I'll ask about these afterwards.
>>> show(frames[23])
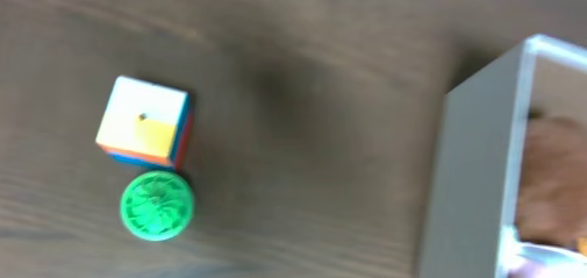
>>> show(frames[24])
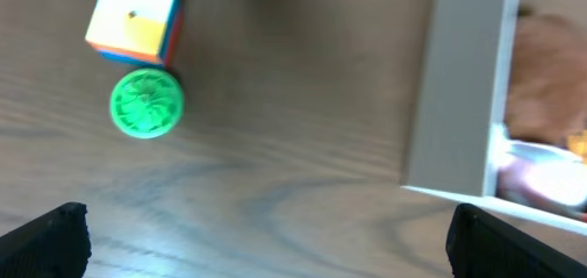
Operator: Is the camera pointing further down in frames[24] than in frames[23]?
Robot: yes
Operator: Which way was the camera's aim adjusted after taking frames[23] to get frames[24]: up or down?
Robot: down
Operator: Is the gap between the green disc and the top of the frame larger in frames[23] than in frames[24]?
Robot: yes
